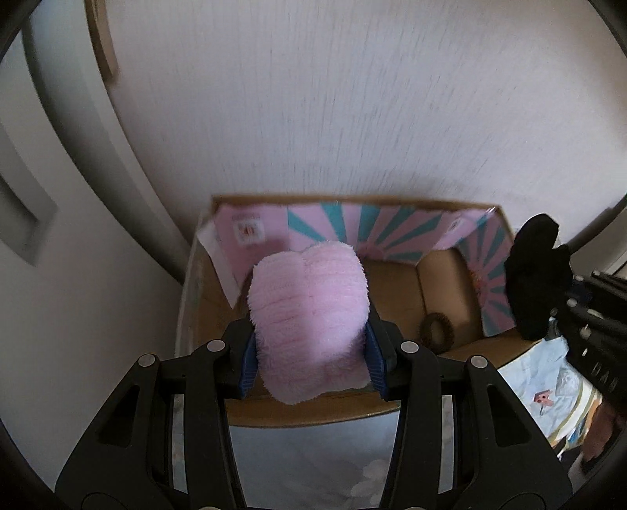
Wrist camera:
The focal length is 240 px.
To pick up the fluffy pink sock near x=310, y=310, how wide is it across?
Just about 0.048 meters.
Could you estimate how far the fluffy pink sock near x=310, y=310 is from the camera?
0.092 meters, roughly.
